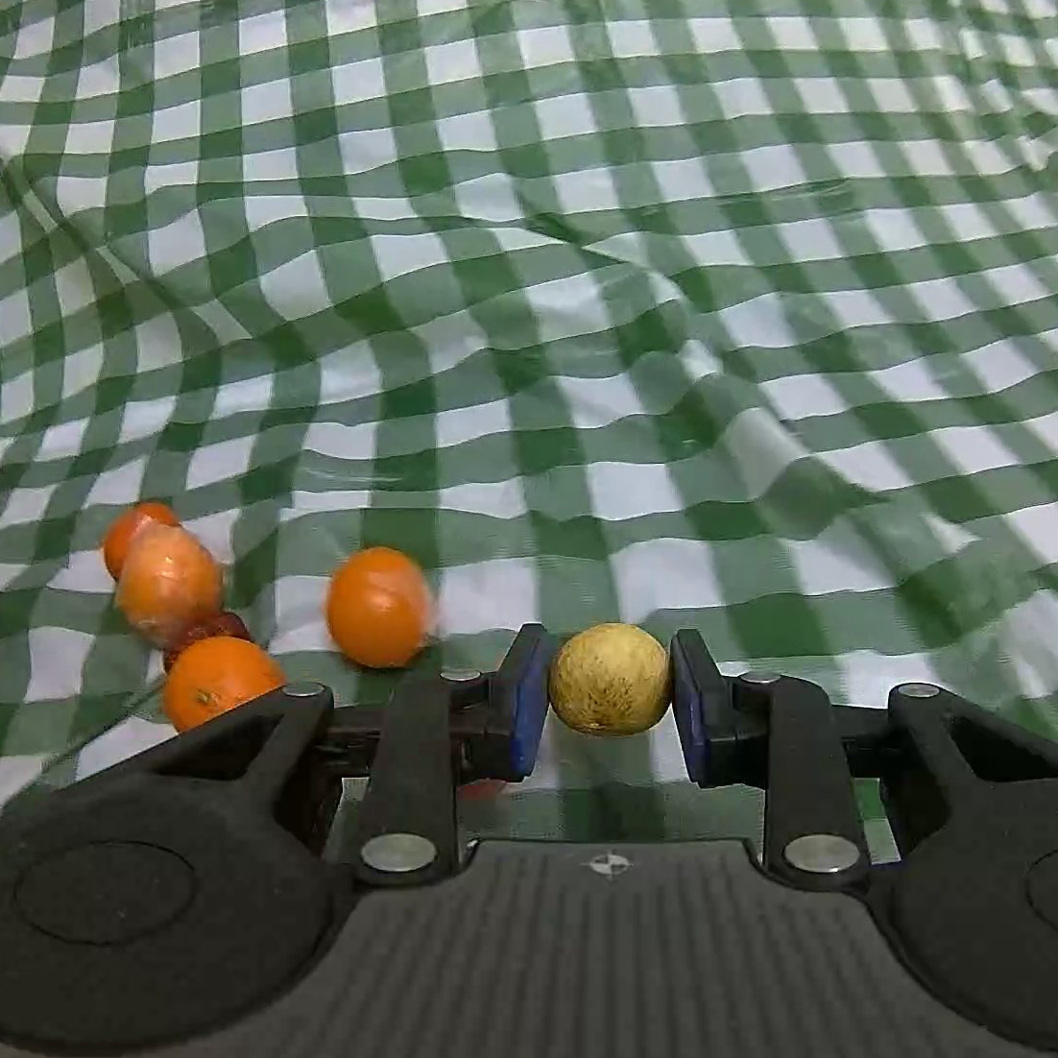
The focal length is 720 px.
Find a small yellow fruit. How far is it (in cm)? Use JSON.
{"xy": [610, 680], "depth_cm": 13.0}
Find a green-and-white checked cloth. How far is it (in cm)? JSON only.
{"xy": [807, 251], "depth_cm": 39.6}
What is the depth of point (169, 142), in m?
0.352
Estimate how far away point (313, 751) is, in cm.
7.9
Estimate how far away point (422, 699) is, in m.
0.089
